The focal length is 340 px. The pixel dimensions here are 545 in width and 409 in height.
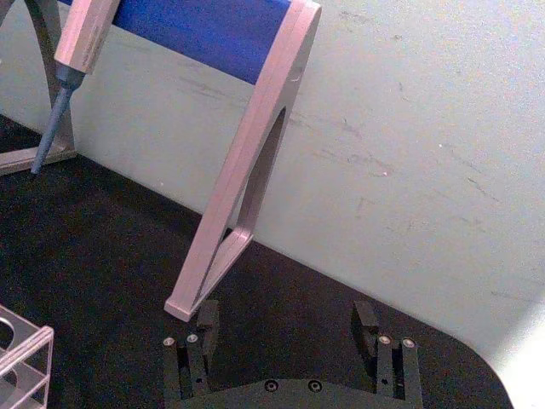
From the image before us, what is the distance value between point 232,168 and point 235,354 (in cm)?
16.0

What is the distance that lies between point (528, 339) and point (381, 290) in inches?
7.04

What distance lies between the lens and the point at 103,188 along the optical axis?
17.10 inches

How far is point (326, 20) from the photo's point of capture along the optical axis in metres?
0.348

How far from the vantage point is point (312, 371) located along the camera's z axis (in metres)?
0.302

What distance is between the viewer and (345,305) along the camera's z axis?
15.67 inches

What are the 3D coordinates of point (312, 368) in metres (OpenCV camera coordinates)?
(0.039, 0.150, 0.305)

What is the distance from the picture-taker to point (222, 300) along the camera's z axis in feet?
1.107

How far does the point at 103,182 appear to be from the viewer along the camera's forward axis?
44.6 cm

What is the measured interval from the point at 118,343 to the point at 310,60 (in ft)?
1.079

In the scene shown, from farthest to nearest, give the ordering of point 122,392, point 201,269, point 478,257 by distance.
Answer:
point 478,257, point 201,269, point 122,392

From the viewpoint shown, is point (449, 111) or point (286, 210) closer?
point (449, 111)

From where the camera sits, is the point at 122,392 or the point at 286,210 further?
the point at 286,210

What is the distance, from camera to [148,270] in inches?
13.29

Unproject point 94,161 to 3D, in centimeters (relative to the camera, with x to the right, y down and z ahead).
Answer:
(-25.7, -6.3, 48.8)

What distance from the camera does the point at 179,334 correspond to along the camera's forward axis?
0.286 m

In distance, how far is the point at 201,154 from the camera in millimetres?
443

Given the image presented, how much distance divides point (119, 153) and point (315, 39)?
0.307m

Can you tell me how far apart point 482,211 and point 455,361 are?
176 millimetres

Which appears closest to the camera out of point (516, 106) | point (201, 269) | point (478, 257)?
point (201, 269)

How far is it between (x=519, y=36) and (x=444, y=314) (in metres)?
0.317

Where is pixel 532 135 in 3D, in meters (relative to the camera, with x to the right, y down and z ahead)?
(0.263, -0.069, 0.333)

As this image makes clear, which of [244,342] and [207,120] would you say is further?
[207,120]
